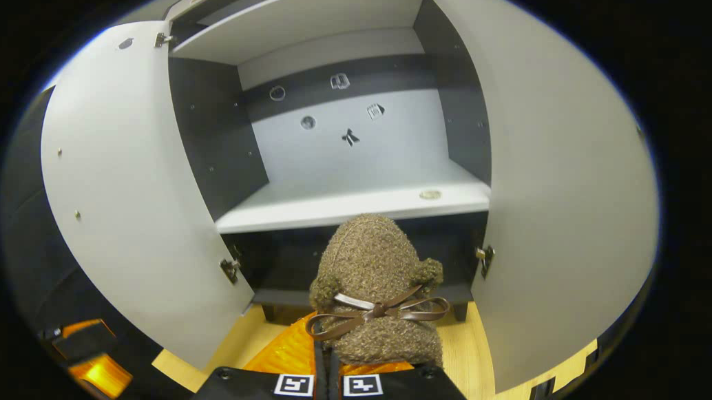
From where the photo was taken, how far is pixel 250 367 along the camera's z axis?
6.2 centimetres

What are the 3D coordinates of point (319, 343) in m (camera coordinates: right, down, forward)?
(-0.016, 0.080, 0.086)

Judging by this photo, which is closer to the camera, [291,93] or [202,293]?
[202,293]

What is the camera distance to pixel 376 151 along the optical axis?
0.535 meters

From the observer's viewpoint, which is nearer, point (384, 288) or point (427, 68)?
point (384, 288)

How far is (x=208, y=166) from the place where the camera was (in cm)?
35.1

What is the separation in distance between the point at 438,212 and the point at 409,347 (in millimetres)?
215

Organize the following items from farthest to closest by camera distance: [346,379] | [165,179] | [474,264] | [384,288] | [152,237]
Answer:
1. [474,264]
2. [165,179]
3. [152,237]
4. [384,288]
5. [346,379]

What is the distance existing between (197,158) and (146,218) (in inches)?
6.73

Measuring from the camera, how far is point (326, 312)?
10.5cm

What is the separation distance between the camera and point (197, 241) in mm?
284

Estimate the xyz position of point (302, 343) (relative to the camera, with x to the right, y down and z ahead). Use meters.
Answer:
(-0.025, 0.082, 0.086)

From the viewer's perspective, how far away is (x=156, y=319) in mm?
155

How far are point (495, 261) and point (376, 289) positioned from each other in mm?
229

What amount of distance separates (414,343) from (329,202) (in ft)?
0.944

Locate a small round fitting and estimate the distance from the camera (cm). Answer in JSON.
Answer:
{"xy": [430, 194], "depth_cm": 31.5}

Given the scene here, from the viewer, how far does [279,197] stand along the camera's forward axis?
0.431m

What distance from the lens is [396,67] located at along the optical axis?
1.437 feet
